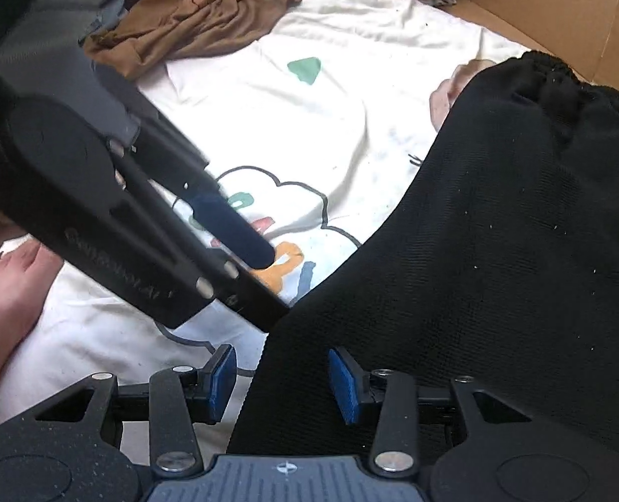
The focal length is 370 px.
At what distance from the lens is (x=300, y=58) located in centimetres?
39.8

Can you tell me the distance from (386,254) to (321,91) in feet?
0.71

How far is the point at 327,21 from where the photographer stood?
17.21 inches

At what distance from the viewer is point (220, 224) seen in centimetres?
19.1

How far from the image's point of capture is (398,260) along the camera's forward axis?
21.6cm

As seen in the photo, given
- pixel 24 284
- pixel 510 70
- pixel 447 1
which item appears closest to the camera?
pixel 24 284

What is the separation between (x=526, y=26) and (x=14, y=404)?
83.1 centimetres

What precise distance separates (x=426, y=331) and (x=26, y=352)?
29.6cm

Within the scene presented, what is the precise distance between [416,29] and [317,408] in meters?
0.47

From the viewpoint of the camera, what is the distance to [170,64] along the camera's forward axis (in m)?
0.42

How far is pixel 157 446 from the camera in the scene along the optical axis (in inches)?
2.26

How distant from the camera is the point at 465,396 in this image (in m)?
0.08

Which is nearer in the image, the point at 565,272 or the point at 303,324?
the point at 303,324

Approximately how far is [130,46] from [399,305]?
1.456ft

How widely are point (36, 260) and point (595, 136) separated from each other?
1.727 ft

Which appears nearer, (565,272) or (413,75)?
(565,272)

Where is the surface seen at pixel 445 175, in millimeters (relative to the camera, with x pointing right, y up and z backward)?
(99, 56, -258)

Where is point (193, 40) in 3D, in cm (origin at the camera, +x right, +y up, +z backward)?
(-15.0, 28.3, -42.6)

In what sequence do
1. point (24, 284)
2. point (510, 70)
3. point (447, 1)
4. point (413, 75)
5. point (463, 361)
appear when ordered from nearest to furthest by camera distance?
point (463, 361)
point (24, 284)
point (510, 70)
point (413, 75)
point (447, 1)

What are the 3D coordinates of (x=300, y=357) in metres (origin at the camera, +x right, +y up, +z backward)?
(-0.004, -0.044, -0.153)

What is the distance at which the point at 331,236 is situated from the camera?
26.4 centimetres

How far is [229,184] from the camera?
30.4 centimetres

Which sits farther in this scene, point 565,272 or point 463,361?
point 565,272
